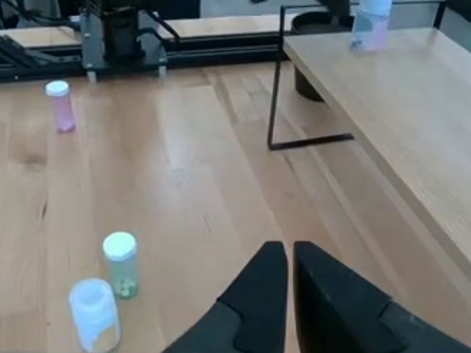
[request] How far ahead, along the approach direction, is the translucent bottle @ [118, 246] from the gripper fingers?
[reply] Approximately 24.9 centimeters.
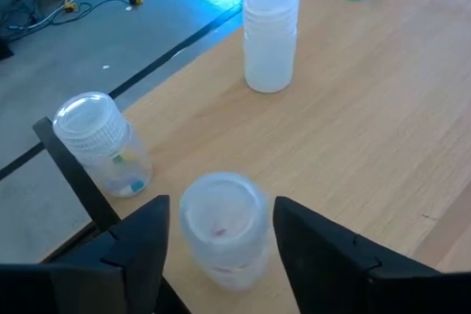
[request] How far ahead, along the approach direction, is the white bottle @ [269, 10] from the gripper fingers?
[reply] Approximately 8.6 centimeters.
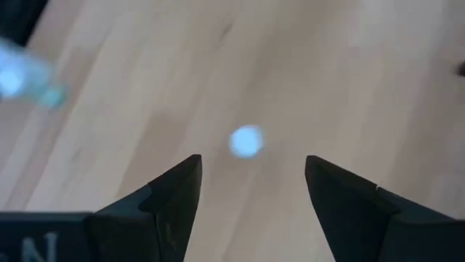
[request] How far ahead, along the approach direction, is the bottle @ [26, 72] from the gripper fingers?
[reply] Approximately 16.3 centimeters.
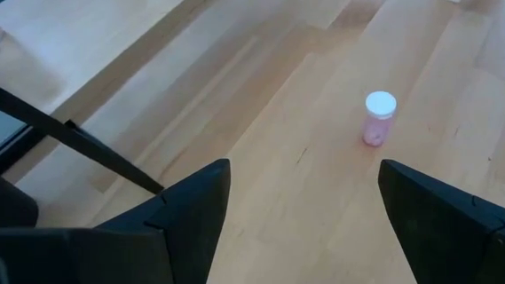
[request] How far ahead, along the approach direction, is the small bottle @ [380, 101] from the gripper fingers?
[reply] Approximately 15.2 centimeters.
